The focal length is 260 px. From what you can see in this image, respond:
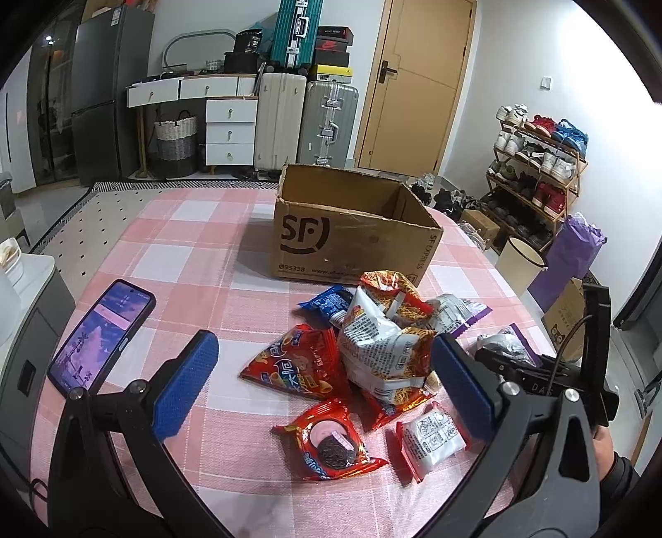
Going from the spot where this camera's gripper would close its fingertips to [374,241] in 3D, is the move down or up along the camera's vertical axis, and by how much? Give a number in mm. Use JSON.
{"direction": "up", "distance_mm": 61}

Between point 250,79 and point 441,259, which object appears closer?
point 441,259

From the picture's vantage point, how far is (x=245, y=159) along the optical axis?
159.3 cm

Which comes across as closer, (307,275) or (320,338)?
(320,338)

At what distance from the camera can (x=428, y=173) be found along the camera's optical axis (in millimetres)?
2486

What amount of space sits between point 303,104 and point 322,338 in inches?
66.25

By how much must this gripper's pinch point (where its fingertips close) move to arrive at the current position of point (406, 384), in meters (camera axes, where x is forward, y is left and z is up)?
(0.045, -0.063, -0.057)

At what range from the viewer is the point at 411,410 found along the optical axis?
20.8 cm

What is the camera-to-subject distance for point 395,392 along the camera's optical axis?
0.177m

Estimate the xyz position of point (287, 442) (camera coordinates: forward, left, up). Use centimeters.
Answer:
(17.2, 3.1, -14.5)

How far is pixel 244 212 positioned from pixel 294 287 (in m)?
0.204

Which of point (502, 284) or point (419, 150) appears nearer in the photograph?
point (502, 284)

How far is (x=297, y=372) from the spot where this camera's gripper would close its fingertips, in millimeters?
87

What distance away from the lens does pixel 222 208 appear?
438 millimetres

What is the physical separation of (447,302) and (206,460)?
0.865 feet

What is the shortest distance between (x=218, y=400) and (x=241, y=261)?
19.2cm

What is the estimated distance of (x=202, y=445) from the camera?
0.152m

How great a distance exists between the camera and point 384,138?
7.089 ft

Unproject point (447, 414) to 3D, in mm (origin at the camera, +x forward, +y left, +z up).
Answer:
(202, -123, -148)

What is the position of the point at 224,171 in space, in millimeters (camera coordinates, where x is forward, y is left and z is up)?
(1653, 720, 671)

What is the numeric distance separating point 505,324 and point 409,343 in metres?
0.274

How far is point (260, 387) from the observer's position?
207 millimetres

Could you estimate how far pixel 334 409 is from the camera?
192 millimetres

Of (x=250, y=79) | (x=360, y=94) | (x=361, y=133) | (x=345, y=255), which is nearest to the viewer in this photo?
(x=345, y=255)

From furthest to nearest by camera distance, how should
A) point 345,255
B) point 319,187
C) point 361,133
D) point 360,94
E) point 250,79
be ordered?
point 361,133 → point 360,94 → point 250,79 → point 319,187 → point 345,255

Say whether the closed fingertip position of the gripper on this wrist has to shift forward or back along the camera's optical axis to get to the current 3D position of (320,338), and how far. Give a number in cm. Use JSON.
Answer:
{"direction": "forward", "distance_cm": 5.5}

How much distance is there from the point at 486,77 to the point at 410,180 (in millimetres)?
1454
